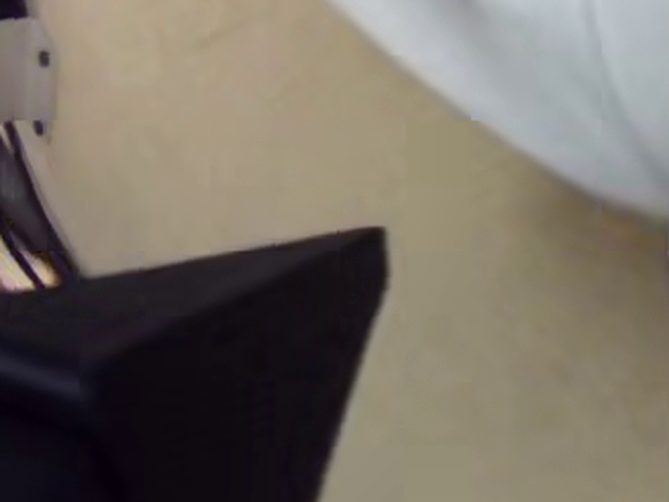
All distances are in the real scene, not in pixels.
Question: how far pixel (x=282, y=192) from pixel (x=351, y=286)
Round it.
Answer: 10 centimeters.

Question: Estimate the distance from the camera to pixel (x=202, y=215). Round it.
Answer: 23 centimeters.

Question: what depth is pixel (x=565, y=445) at
Round it.
Answer: 16 centimeters.

Question: Please compute the straight-line distance between pixel (x=386, y=64) and pixel (x=1, y=188). Round it.
Answer: 29 centimeters.

Question: Find the depth of pixel (x=1, y=188). Round it.
Answer: 36 centimeters.

